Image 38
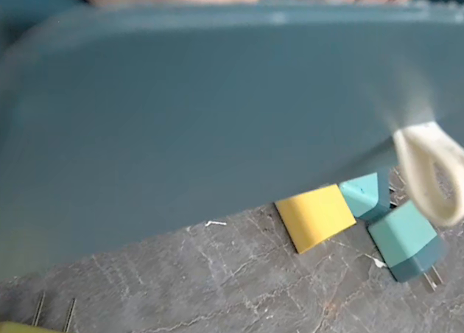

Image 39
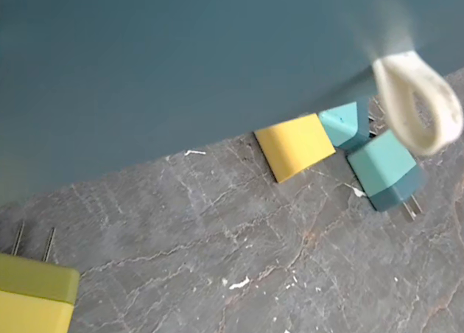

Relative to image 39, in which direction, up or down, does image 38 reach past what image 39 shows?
Up

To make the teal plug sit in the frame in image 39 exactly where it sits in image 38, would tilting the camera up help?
Yes

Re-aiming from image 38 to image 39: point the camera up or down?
Down

